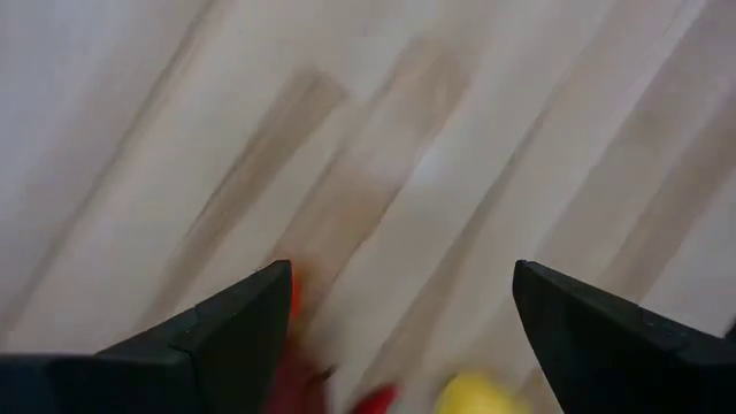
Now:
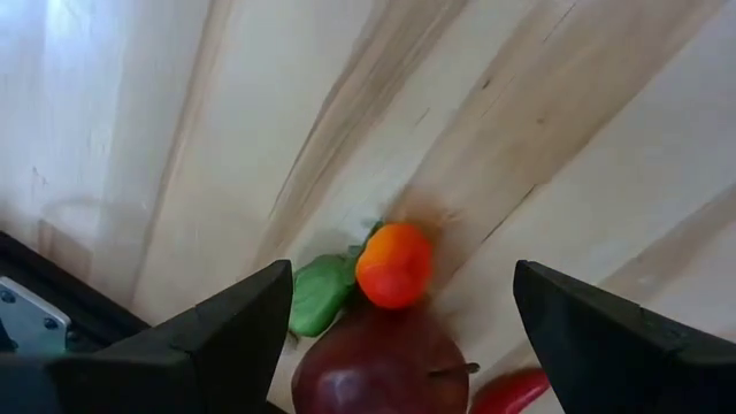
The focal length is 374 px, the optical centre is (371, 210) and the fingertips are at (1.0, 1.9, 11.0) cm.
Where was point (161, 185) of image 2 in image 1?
[58, 242]
